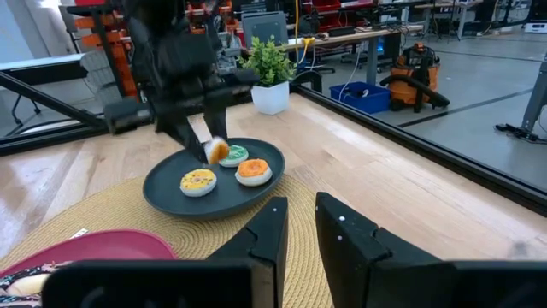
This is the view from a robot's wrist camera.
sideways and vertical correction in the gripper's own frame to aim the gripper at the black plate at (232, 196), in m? To center the black plate at (232, 196) on the tool axis, the gripper moves 0.065 m to the left and 0.119 m down.
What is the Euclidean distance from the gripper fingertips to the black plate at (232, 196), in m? 0.259 m in a straight line.
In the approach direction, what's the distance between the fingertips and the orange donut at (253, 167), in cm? Around 25.8 cm to go.
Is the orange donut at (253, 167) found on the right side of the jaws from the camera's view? No.
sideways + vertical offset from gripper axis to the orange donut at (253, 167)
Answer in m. Go 0.040 m to the left and 0.094 m down.
